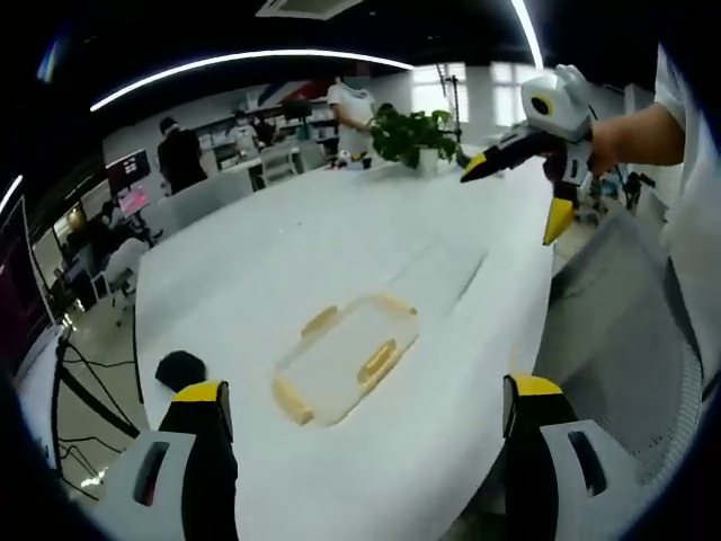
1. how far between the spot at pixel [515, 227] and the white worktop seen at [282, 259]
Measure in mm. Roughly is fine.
Looks like 543 millimeters.
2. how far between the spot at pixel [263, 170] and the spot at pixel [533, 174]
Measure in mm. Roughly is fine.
Looks like 2808 millimeters.
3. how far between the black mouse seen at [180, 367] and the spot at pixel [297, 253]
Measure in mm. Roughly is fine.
Looks like 330 millimeters.
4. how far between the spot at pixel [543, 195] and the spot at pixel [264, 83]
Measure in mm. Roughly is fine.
Looks like 5474 millimeters.
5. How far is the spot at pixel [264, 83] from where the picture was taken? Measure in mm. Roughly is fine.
3548 millimeters, roughly.
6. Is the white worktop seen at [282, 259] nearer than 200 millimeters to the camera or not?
No.
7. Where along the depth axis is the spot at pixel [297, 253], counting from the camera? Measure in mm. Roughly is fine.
494 millimeters from the camera.
